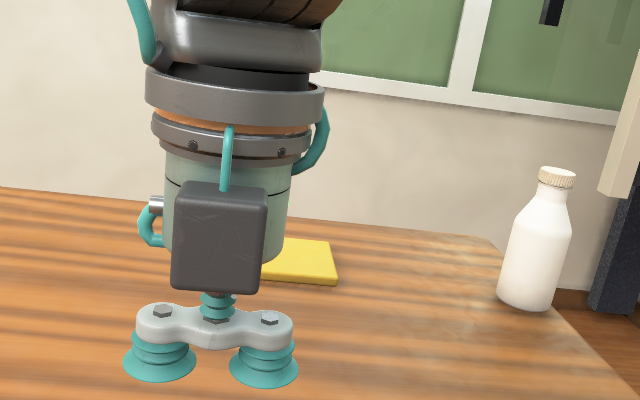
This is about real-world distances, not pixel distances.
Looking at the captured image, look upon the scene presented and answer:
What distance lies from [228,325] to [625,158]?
50.21 inches

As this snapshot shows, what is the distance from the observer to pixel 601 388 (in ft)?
1.886

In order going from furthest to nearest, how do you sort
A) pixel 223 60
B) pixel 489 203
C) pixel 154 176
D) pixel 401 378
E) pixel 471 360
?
pixel 489 203
pixel 154 176
pixel 471 360
pixel 401 378
pixel 223 60

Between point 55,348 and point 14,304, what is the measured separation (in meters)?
0.095

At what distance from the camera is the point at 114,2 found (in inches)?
81.22

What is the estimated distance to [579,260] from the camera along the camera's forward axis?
2571mm

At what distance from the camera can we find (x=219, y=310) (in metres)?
0.249

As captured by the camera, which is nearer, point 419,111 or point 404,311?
point 404,311

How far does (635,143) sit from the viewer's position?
1272 millimetres

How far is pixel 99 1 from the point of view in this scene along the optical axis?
205.8cm

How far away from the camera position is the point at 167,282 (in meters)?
0.658

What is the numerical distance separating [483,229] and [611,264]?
0.576 m

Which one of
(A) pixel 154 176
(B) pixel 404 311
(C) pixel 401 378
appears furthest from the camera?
(A) pixel 154 176

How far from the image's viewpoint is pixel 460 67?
221.2cm

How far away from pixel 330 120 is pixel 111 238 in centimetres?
159.4

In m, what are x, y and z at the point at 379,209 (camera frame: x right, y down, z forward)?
(0.254, 0.041, 2.408)

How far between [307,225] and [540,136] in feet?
5.800

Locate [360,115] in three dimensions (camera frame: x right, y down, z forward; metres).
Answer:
(0.163, -0.341, 2.273)

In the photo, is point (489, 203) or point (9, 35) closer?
point (9, 35)

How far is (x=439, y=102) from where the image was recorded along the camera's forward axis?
2.284 meters

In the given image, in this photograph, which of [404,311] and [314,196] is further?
[314,196]

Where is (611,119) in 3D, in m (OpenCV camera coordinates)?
(1.206, -0.333, 2.333)

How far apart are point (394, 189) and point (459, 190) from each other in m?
0.283
